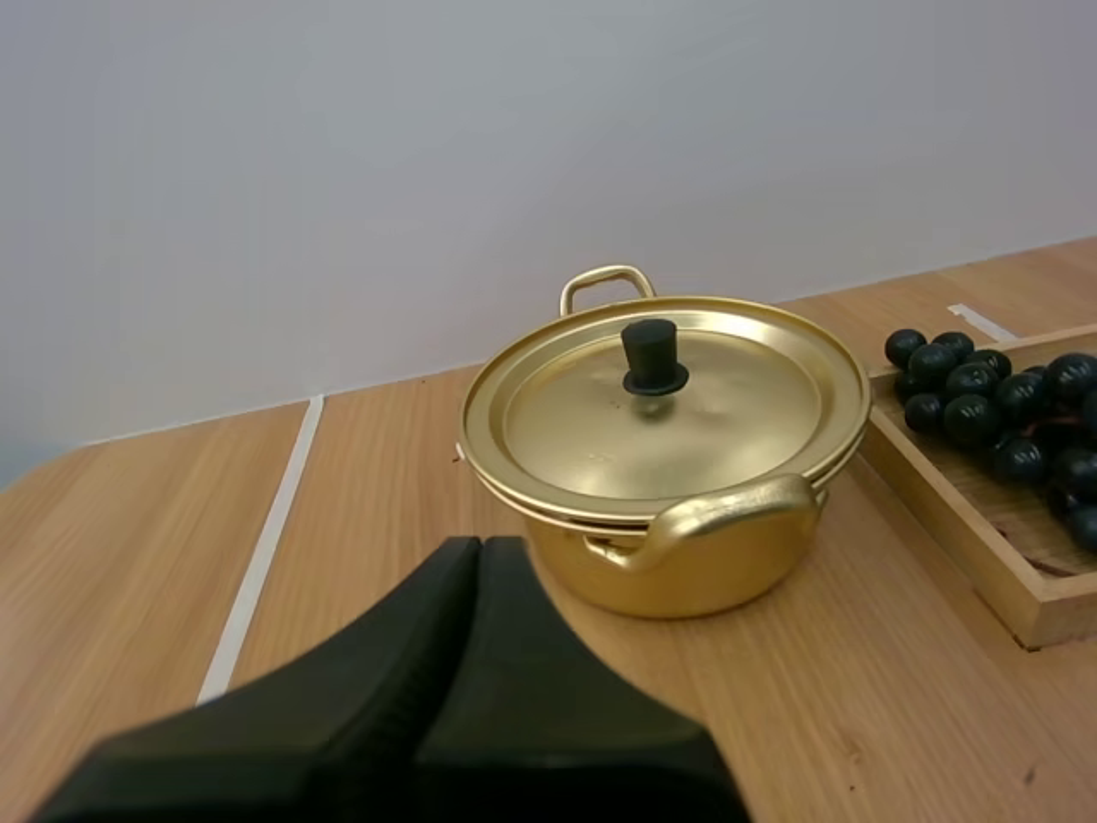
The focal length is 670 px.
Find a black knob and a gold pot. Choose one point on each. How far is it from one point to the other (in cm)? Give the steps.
Black knob: pixel (657, 372), depth ≈ 27.3 cm
Gold pot: pixel (664, 436), depth ≈ 25.4 cm
Difference in the image plane ≈ 2.5 cm
Depth difference = 27.3 − 25.4 = 1.9 cm
Distance = √(difference in the image plane² + depth difference²) = √(2.5² + 1.9²) = 3.1 cm
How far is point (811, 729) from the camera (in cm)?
22.5
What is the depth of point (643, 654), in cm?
26.1
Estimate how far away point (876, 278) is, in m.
0.50
